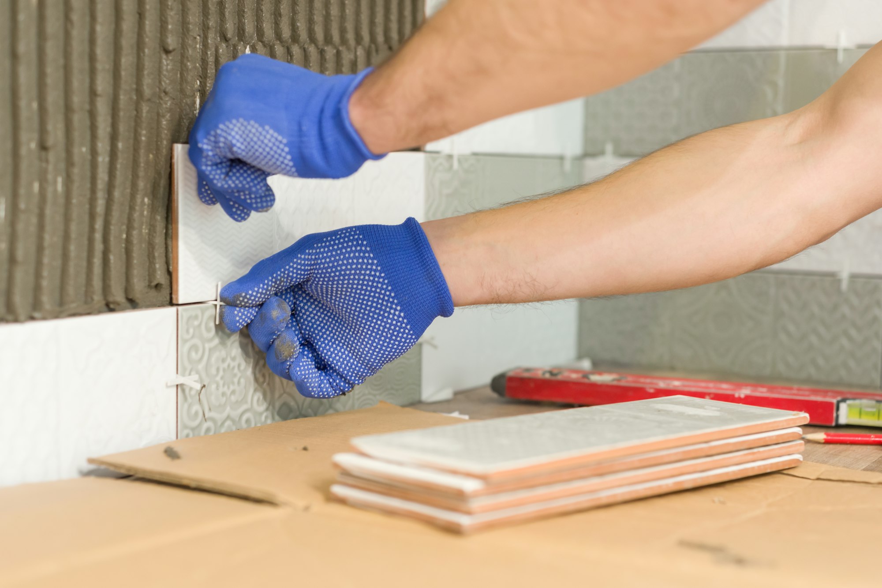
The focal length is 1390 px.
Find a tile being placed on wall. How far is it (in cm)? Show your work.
Location: (285, 221)
Opposite edges: (172, 249), (422, 177)
Size in pixels = √((422 - 172)² + (249 - 177)²) = 260 px
Real size ≈ 15.5 cm
Depth = focal length × real size / size in pixels = 1390 × 15.5 / 260 = 82.9 cm
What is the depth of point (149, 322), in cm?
74.3
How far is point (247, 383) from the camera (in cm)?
80.9
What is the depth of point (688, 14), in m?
0.64
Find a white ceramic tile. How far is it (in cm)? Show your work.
Location: (572, 434)
Opposite edges: (360, 452), (801, 413)
Size in pixels = √((801 - 360)² + (452 - 413)²) = 443 px
Real size ≈ 21.2 cm
Depth = focal length × real size / size in pixels = 1390 × 21.2 / 443 = 66.5 cm
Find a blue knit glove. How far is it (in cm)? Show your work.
Location: (338, 303)
Opposite edges: (229, 329), (441, 273)
Size in pixels = √((441 - 229)² + (329 - 273)²) = 219 px
Real size ≈ 12.5 cm
Depth = focal length × real size / size in pixels = 1390 × 12.5 / 219 = 79.3 cm
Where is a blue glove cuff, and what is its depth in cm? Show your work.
Location: (412, 272)
Opposite edges: (388, 225), (434, 319)
Size in pixels = √((434 - 388)² + (319 - 225)²) = 105 px
Real size ≈ 6.0 cm
Depth = focal length × real size / size in pixels = 1390 × 6.0 / 105 = 79.4 cm
